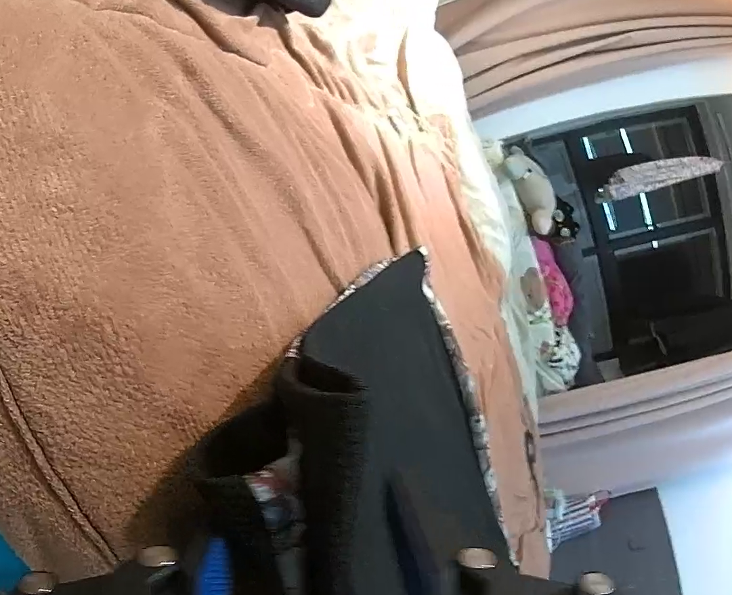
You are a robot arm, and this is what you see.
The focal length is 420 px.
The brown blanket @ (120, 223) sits 10 centimetres from the camera.
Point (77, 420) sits 7 centimetres from the camera.
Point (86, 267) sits 9 centimetres from the camera.
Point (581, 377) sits 183 centimetres from the camera.
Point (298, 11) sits 27 centimetres from the camera.
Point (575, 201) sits 224 centimetres from the camera.
